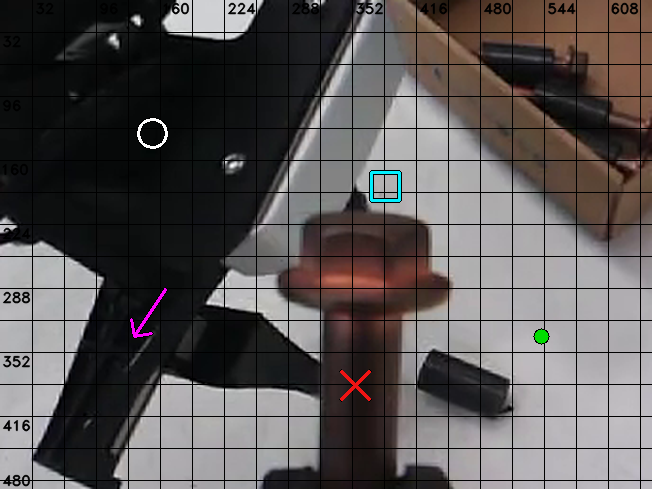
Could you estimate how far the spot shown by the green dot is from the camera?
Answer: 37.9 centimetres
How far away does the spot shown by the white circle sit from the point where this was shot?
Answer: 19.6 centimetres
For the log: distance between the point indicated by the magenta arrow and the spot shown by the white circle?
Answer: 4.7 centimetres
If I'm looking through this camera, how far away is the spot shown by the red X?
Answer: 9.8 centimetres
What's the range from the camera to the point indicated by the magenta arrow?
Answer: 21.2 centimetres
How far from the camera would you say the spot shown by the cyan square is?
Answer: 41.6 centimetres
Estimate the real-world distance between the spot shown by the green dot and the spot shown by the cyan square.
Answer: 9.6 centimetres
